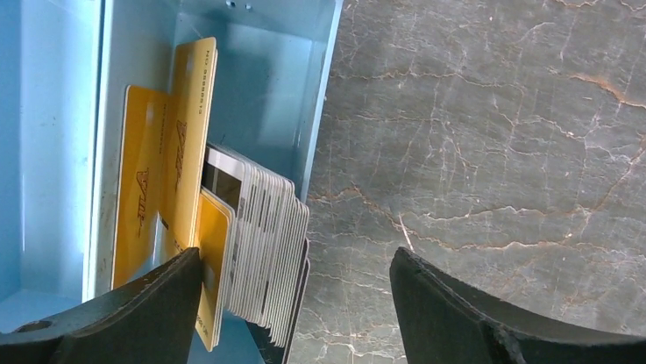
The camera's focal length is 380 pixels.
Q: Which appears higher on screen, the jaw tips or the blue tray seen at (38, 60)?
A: The blue tray seen at (38, 60).
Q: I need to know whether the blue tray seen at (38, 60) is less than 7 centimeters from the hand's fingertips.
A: No.
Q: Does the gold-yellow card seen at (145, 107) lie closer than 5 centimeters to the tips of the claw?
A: No.
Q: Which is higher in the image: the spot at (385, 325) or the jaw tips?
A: The jaw tips.
